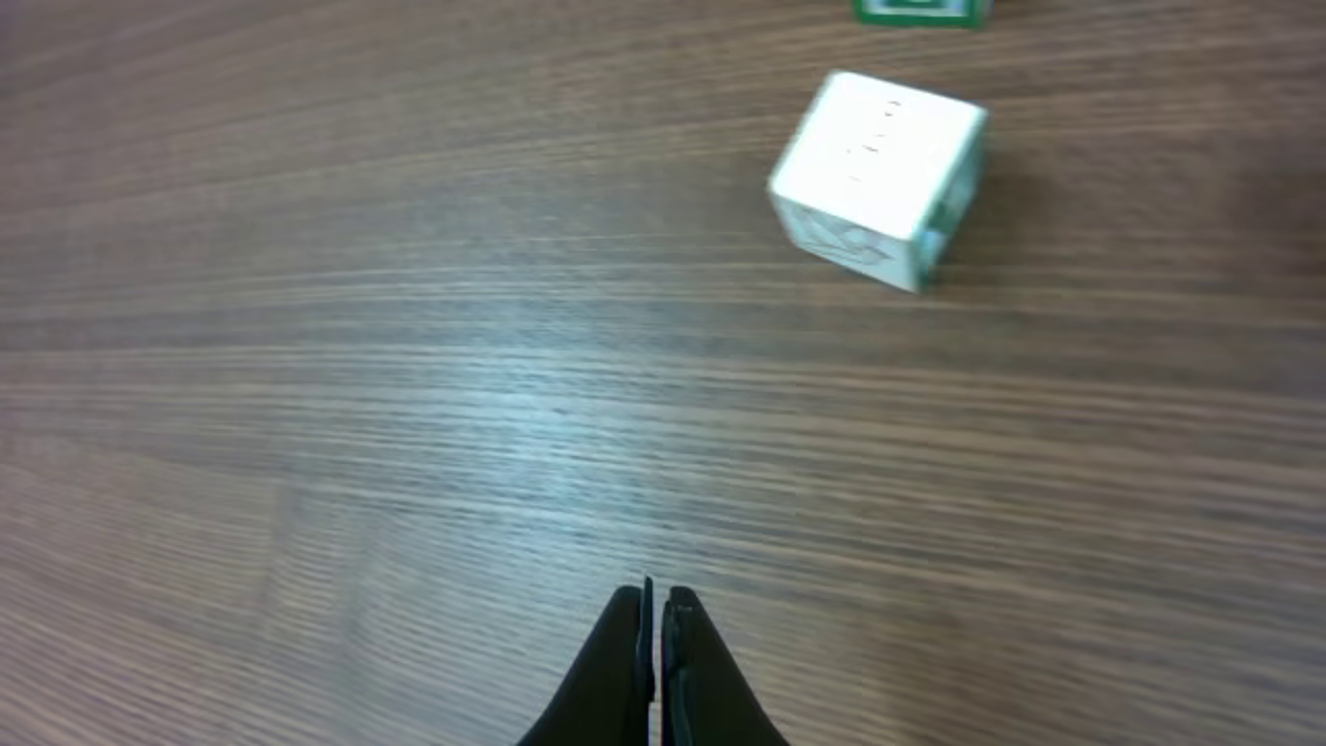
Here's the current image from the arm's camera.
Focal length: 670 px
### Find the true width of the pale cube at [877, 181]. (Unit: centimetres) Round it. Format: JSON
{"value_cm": 4}

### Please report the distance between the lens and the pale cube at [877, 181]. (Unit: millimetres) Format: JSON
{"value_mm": 134}

